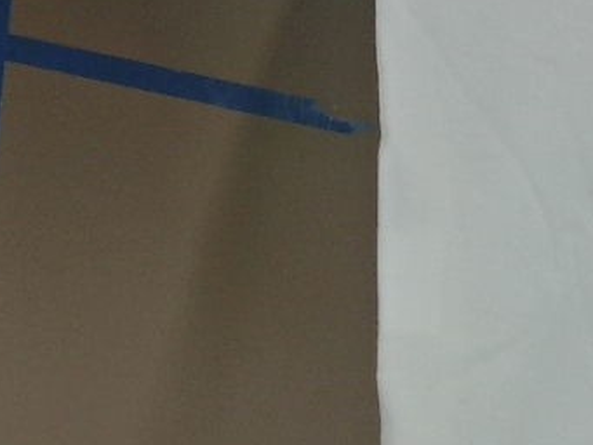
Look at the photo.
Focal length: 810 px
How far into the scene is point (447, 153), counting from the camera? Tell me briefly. The distance from the camera to point (447, 153) is 20.3cm.
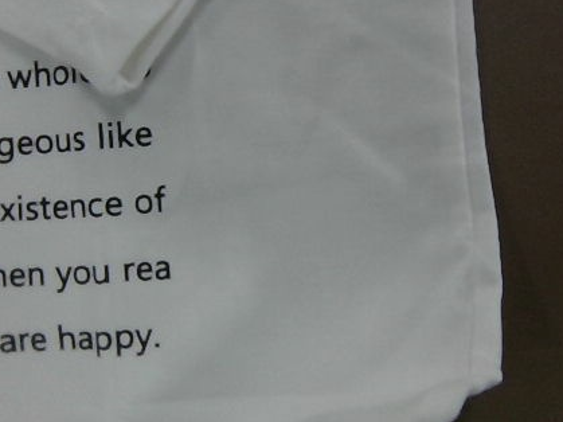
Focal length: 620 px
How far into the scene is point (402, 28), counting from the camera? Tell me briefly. The distance from the camera to point (402, 28) is 19.1cm.
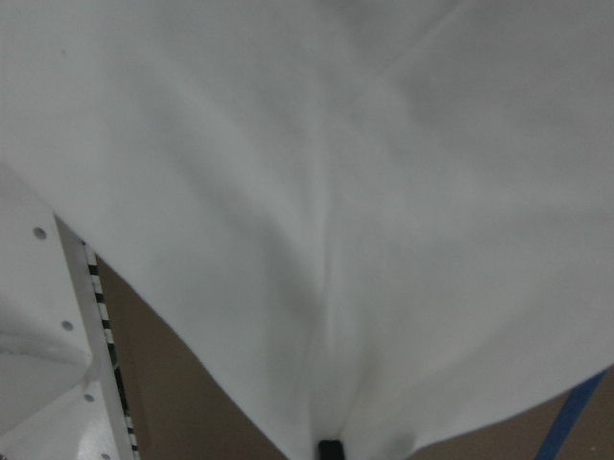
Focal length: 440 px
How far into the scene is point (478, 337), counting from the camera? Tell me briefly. The distance from the camera to point (478, 337) is 18.9cm.
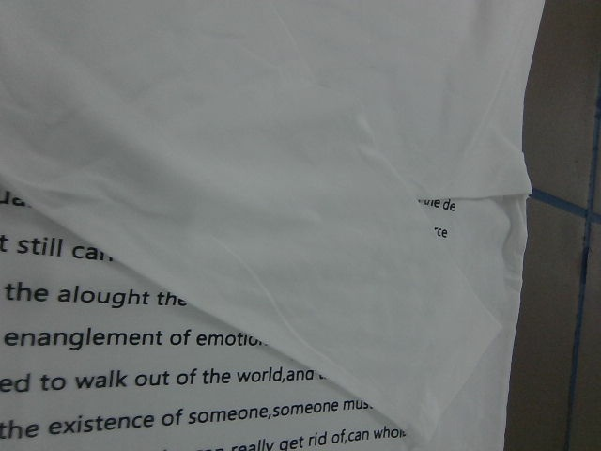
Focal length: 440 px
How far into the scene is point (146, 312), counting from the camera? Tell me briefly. The distance from the camera to point (146, 312) is 23.5cm.
